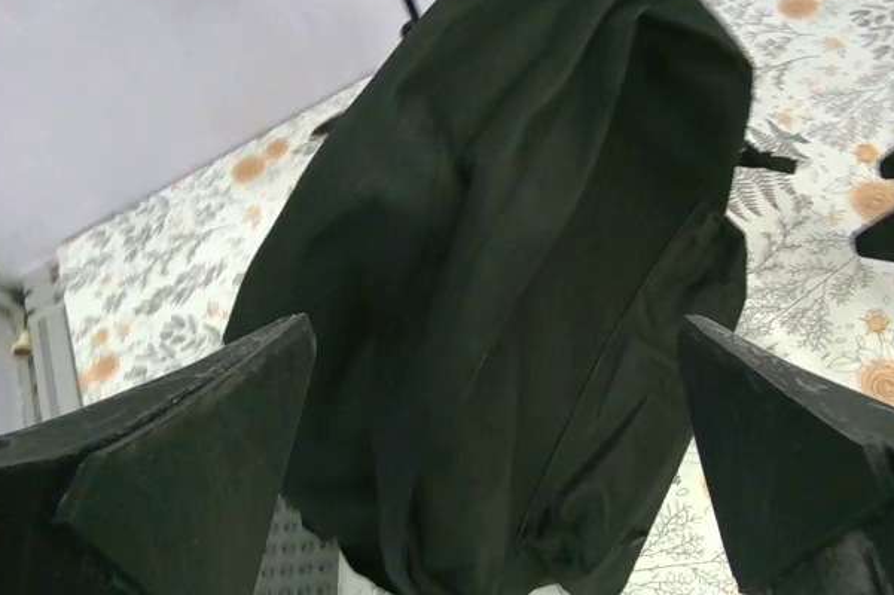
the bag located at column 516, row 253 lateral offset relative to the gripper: right 0.008 metres
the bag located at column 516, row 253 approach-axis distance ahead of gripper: 0.034 metres
